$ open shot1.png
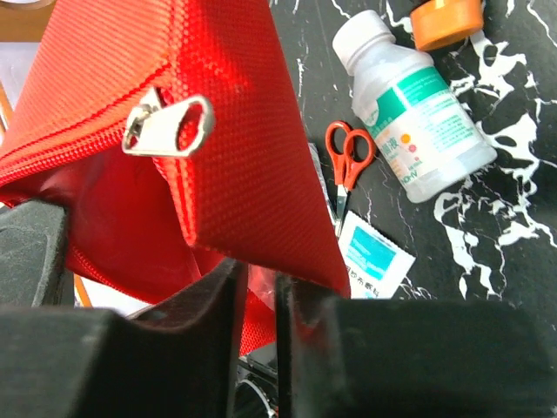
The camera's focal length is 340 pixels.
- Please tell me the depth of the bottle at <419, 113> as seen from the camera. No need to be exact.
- Roughly 16 centimeters.
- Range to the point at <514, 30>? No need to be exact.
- Roughly 16 centimeters.
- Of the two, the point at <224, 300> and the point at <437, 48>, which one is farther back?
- The point at <437, 48>.
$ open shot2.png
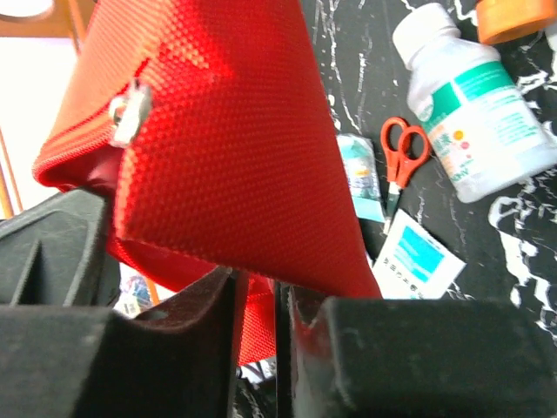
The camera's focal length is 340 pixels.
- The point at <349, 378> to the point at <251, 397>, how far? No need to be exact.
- Roughly 47 centimeters.
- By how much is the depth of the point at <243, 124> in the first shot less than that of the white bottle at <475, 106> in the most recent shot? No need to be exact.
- 8 centimeters.
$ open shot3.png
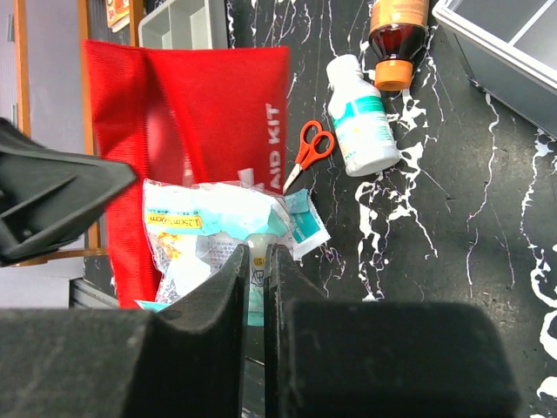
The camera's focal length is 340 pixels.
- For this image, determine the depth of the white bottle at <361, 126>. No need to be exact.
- Roughly 27 centimeters.
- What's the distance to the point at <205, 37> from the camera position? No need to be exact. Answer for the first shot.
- Roughly 7 centimeters.
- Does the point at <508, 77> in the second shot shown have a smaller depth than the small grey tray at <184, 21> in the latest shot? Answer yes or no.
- Yes.
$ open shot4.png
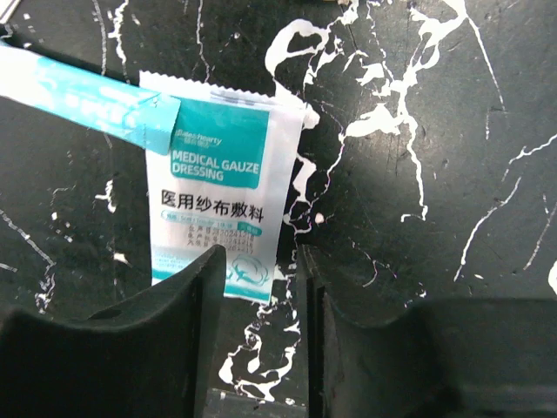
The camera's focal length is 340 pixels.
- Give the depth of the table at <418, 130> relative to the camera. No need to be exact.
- Roughly 12 centimeters.
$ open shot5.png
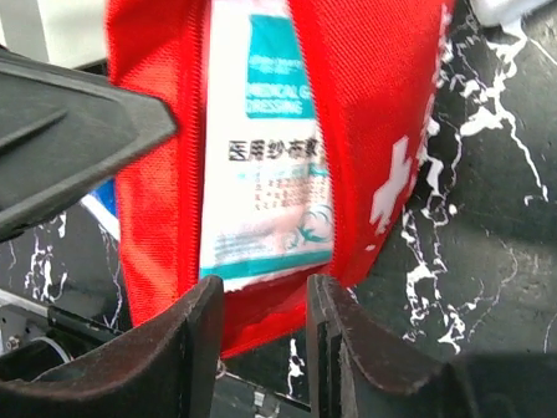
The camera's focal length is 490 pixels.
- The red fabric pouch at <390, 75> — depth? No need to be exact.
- Roughly 15 centimeters.
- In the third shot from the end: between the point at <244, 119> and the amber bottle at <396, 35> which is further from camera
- The amber bottle at <396, 35>.
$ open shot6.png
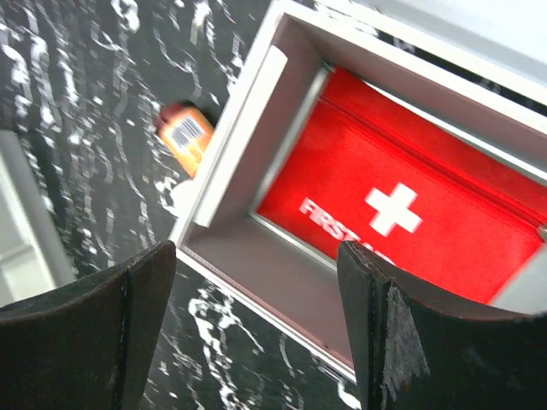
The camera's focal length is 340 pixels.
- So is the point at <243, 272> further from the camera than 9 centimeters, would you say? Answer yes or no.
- Yes.
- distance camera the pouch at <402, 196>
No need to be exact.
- Roughly 24 centimeters.
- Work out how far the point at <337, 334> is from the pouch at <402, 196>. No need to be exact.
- Roughly 10 centimeters.
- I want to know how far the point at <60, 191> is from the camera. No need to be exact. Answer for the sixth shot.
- Roughly 40 centimeters.
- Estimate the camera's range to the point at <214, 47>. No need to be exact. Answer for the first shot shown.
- Roughly 7 centimeters.
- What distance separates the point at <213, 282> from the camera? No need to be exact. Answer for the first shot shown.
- Roughly 10 centimeters.
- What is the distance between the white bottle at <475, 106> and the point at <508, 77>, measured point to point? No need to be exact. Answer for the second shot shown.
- Roughly 2 centimeters.
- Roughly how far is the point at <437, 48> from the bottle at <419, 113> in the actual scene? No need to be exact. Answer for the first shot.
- Roughly 5 centimeters.
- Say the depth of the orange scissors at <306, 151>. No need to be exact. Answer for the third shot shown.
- Roughly 35 centimeters.
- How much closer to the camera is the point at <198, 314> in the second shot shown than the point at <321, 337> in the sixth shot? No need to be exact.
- 13 centimeters.
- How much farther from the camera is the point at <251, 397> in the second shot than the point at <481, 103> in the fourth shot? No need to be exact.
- 32 centimeters.
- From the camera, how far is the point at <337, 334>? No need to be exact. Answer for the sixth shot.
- Roughly 21 centimeters.
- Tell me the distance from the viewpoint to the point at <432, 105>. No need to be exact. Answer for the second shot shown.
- Roughly 17 centimeters.
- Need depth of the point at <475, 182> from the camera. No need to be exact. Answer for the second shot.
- Roughly 16 centimeters.
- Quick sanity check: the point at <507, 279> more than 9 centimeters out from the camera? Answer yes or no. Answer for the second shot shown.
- Yes.
